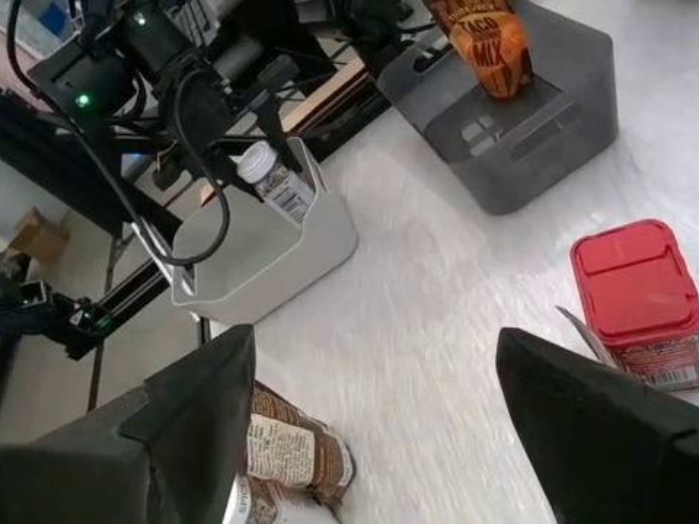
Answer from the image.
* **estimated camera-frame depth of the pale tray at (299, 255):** 0.458 m
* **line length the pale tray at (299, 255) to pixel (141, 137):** 0.240 m
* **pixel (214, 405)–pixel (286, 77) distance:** 0.405 m
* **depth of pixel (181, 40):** 0.402 m
